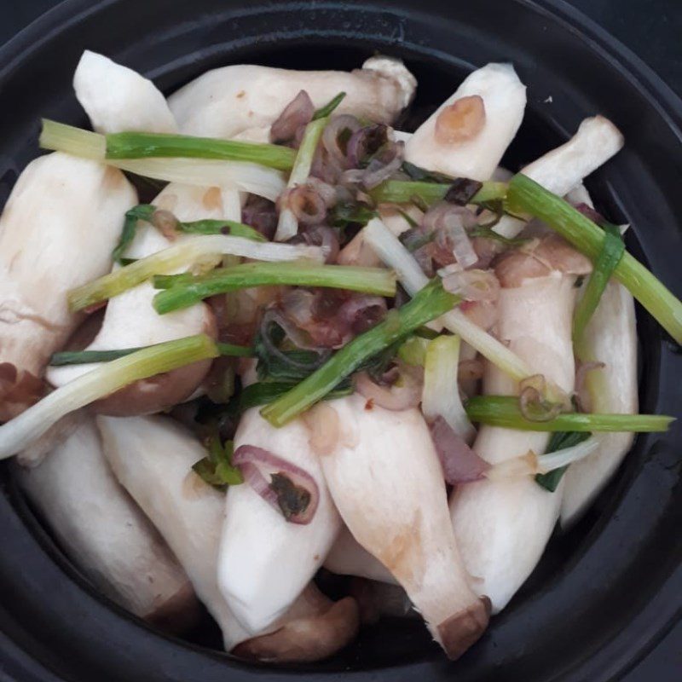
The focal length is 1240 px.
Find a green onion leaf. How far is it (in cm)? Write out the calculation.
Position in the image: (268, 275)
Opposite edges: (155, 286), (394, 274)
Span in pixels = sqrt((394 - 155)^2 + (286 - 274)^2) = 239 px
Real span: about 6.2 cm
Depth = focal length * real span / span in pixels = 1240 * 6.2 / 239 = 32.2 cm
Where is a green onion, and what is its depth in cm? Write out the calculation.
Position in the image: (181, 262)
Opposite edges: (70, 291), (317, 248)
Span in pixels = sqrt((317 - 70)^2 + (291 - 248)^2) = 251 px
Real span: about 6.6 cm
Depth = focal length * real span / span in pixels = 1240 * 6.6 / 251 = 32.6 cm
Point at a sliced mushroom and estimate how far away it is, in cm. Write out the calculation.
Position in the image: (519, 501)
Opposite edges: (494, 611), (550, 238)
Span in pixels = sqrt((550 - 494)^2 + (611 - 238)^2) = 377 px
Real span: about 10.2 cm
Depth = focal length * real span / span in pixels = 1240 * 10.2 / 377 = 33.5 cm
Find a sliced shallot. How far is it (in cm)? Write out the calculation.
Position in the image: (281, 482)
Opposite edges: (237, 447), (314, 511)
Span in pixels = sqrt((314 - 237)^2 + (511 - 447)^2) = 100 px
Real span: about 2.6 cm
Depth = focal length * real span / span in pixels = 1240 * 2.6 / 100 = 32.2 cm
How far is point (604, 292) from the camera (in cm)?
35.5
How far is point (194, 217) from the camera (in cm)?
33.4
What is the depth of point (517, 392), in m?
0.332
